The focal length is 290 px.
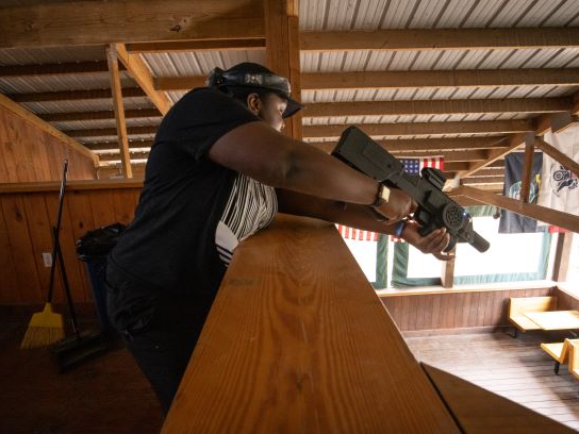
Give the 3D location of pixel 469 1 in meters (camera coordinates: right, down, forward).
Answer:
(2.19, -2.62, 3.56)

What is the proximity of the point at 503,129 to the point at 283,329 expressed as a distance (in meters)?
8.41

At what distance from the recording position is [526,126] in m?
6.83

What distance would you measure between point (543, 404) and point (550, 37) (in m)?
6.95

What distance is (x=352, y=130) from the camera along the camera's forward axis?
1.23 metres

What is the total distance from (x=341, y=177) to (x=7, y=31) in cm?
405

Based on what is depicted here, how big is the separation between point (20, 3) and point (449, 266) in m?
9.67

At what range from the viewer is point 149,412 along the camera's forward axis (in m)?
1.86

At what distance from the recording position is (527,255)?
8.57 meters

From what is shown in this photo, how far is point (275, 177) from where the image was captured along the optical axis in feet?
2.72

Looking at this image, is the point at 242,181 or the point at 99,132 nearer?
the point at 242,181

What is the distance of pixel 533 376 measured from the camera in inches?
266

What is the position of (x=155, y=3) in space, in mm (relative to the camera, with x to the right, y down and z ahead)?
(-1294, -2067, 2842)

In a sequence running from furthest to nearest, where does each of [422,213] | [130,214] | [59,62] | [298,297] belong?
[59,62] → [130,214] → [422,213] → [298,297]

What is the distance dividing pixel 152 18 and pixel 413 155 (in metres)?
6.90

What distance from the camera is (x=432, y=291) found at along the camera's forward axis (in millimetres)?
8172

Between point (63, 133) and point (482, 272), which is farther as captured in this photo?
point (482, 272)

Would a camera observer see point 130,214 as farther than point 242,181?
Yes

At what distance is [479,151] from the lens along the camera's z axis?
8242 mm

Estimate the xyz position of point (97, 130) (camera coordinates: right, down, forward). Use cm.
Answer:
(-462, -209, 705)

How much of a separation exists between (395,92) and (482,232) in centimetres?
545

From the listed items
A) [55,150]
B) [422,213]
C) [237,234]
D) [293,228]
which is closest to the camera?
[237,234]

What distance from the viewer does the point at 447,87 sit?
16.5 feet
